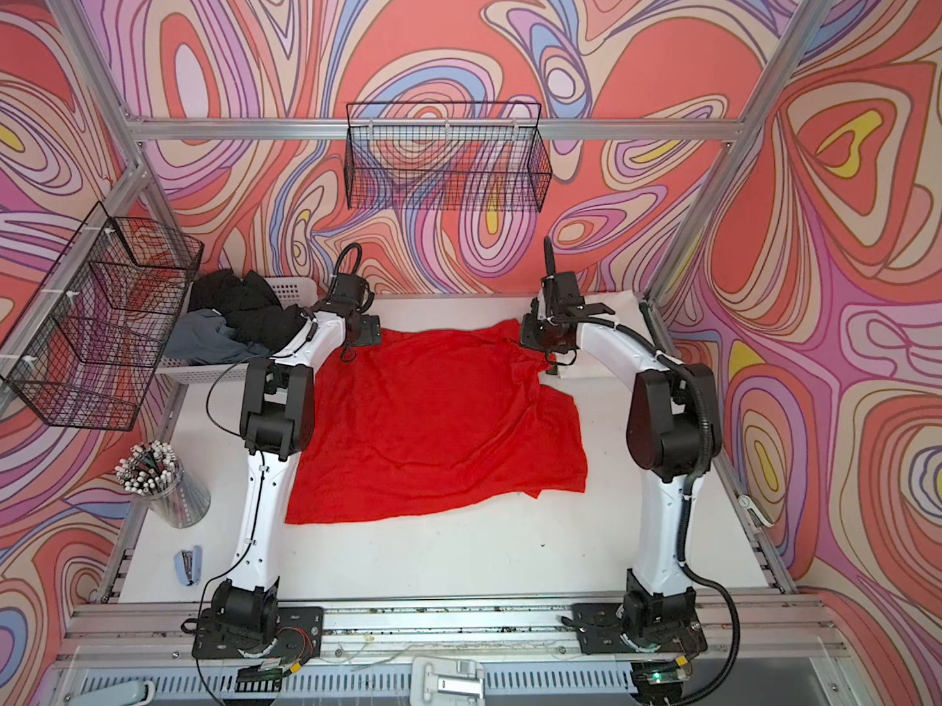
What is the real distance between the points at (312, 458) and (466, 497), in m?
0.311
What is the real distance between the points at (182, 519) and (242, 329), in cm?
38.6
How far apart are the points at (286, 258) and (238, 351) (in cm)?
30.0
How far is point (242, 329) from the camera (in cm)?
100.5
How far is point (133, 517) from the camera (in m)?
0.918
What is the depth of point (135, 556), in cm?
82.6
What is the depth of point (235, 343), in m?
1.020
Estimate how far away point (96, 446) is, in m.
0.847
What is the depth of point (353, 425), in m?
0.992
